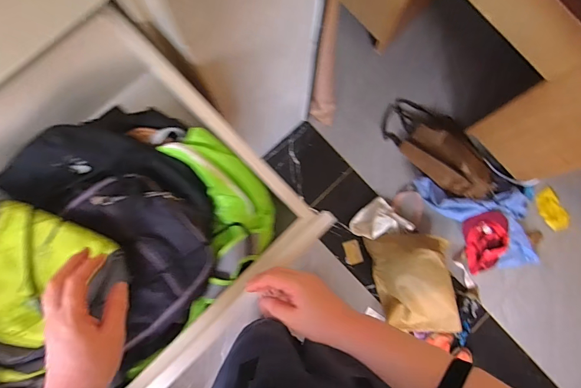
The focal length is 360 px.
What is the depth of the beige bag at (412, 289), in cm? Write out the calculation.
Endpoints: (402, 232), (423, 333)
Actual size ≈ 38.9 cm
Size in the image = √((423 − 402)² + (333 − 232)²) = 103 px
Depth = focal length × actual size / size in the image = 360 × 38.9 / 103 = 136.0 cm
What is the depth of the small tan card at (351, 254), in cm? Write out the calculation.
Endpoints: (349, 240), (356, 265)
Actual size ≈ 10.1 cm
Size in the image = √((356 − 349)² + (265 − 240)²) = 26 px
Depth = focal length × actual size / size in the image = 360 × 10.1 / 26 = 139.8 cm
